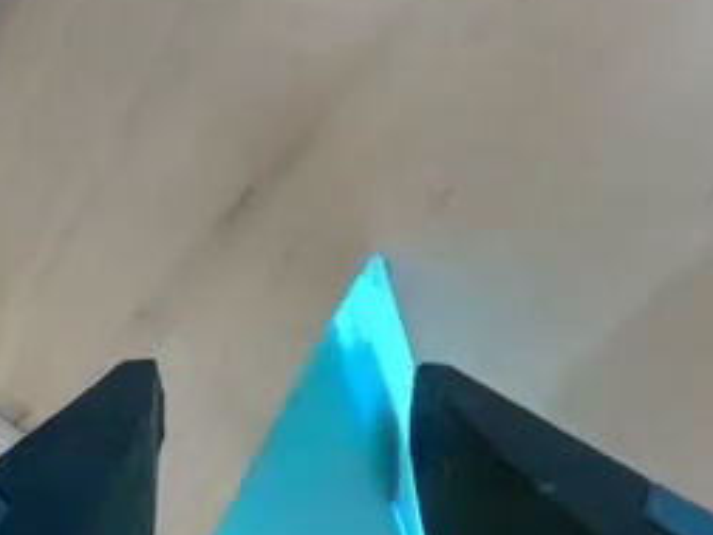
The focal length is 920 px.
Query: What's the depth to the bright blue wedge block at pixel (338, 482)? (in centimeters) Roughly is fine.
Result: around 13 centimeters
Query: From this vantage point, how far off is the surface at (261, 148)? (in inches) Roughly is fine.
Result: around 5 inches
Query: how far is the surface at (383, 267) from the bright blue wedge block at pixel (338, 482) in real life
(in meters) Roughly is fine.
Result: around 0.03 meters
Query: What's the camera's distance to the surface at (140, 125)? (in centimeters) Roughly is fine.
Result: around 12 centimeters
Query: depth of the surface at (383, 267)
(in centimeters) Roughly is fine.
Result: around 12 centimeters
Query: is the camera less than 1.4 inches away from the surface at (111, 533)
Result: no
